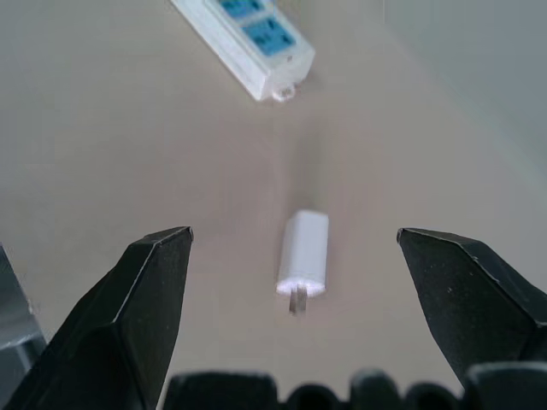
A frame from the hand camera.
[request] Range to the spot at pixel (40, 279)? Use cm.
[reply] 20.0 cm
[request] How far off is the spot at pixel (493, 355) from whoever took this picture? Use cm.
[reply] 6.5 cm
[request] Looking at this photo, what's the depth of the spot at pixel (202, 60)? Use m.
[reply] 0.301 m
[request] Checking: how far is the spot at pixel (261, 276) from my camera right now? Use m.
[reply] 0.238 m
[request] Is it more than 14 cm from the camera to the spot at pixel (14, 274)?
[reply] yes
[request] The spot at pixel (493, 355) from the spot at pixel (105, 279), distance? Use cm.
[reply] 7.7 cm
